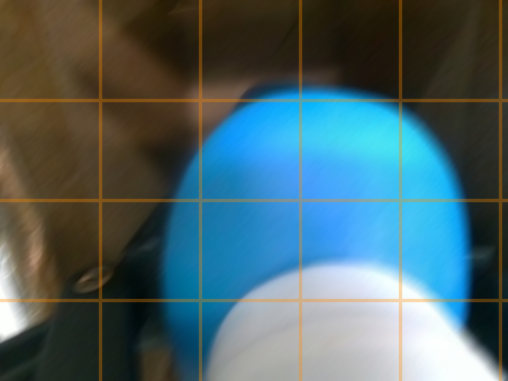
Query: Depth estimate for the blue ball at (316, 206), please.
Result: about 7.3cm
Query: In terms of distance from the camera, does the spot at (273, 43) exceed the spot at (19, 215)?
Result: yes
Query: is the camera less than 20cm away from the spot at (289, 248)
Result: yes
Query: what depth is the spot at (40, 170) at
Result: about 7.0cm
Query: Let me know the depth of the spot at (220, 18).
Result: about 19.7cm
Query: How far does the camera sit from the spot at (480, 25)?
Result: about 7.5cm
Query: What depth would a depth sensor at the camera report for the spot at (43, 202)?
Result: about 6.3cm
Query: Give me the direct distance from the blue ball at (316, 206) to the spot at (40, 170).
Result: about 5.7cm
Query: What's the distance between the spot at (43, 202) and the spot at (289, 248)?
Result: about 4.9cm
